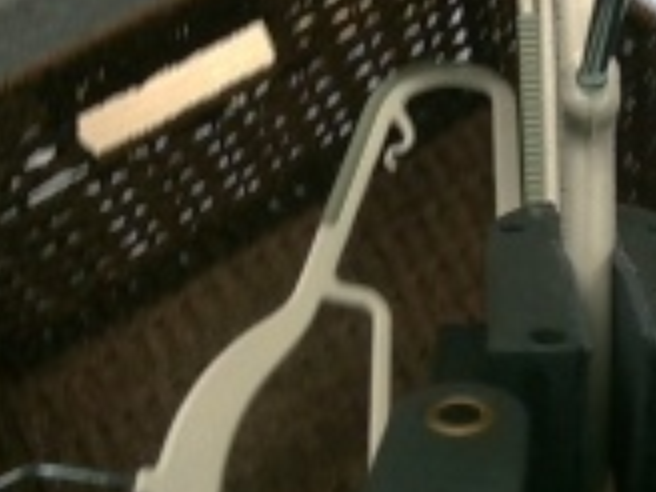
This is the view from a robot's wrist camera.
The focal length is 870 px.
Q1. Where along the depth axis is pixel (82, 154), counting from the camera? Tell me briefly.
A1. 35.9 cm, roughly.

Q2. Does pixel (522, 386) or pixel (430, 262) sit farther from the camera? Answer in a sentence.
A2. Pixel (430, 262) sits farther back.

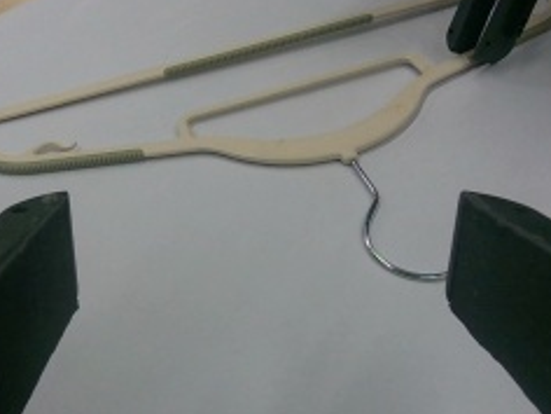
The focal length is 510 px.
Q3. Where along the depth axis is pixel (414, 410), counting from the camera? Tell me briefly.
A3. 18.3 cm, roughly.

Q4. Does pixel (157, 326) or pixel (148, 111) sit farther from the camera? Answer in a sentence.
A4. Pixel (148, 111) sits farther back.

